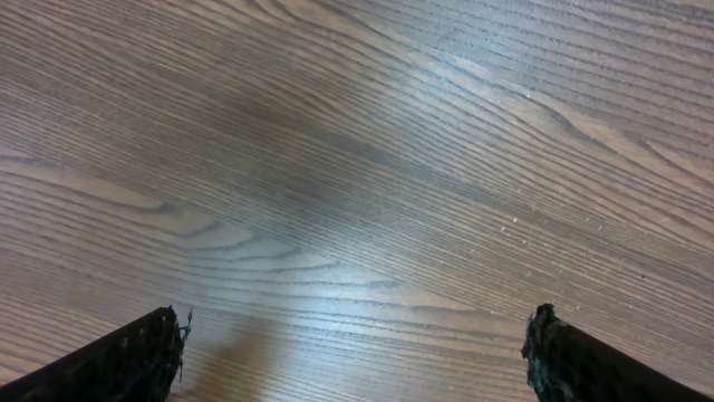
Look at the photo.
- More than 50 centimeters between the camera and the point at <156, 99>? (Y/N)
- N.
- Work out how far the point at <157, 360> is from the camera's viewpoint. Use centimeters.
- About 8.6 centimeters.
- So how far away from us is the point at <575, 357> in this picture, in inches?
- About 3.0 inches.
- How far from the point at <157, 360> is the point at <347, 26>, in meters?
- About 0.205 meters.
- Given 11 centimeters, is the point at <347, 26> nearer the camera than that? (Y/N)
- N.
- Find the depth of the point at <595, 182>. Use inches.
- About 10.1 inches.
